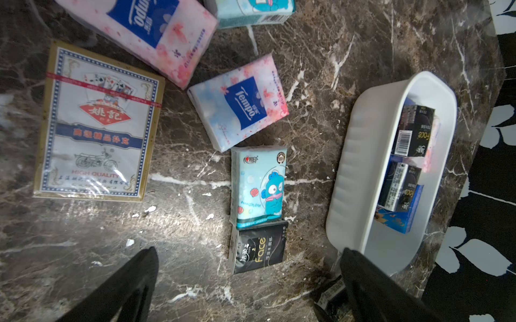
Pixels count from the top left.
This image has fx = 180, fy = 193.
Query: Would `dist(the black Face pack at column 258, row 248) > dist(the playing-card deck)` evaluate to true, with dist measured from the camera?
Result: yes
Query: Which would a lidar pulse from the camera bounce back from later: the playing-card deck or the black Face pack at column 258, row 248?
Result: the black Face pack
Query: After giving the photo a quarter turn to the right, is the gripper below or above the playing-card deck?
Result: below
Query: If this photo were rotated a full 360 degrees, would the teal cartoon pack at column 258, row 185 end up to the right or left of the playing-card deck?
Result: right
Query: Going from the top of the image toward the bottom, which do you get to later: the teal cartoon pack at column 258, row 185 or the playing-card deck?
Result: the teal cartoon pack
